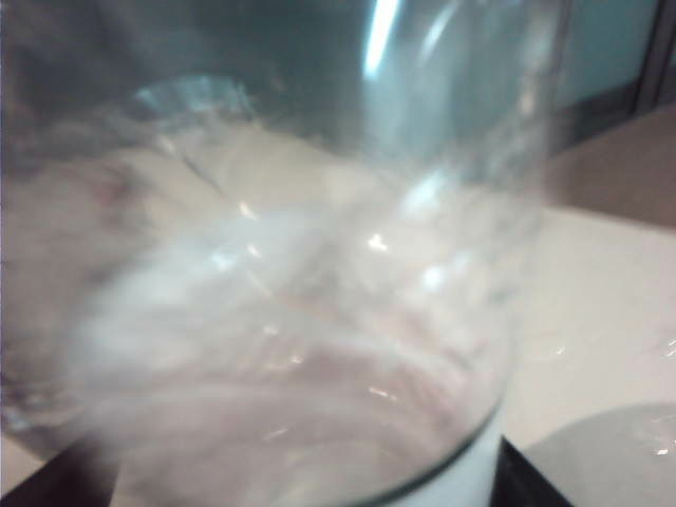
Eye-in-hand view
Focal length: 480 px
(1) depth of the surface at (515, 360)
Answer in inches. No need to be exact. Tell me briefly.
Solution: The distance from the camera to the surface at (515, 360) is 9 in.
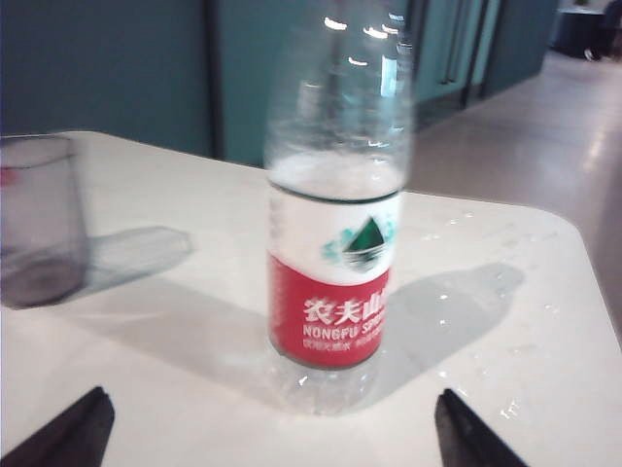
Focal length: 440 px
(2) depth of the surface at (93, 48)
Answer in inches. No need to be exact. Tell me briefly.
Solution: The distance from the camera to the surface at (93, 48) is 54 in.
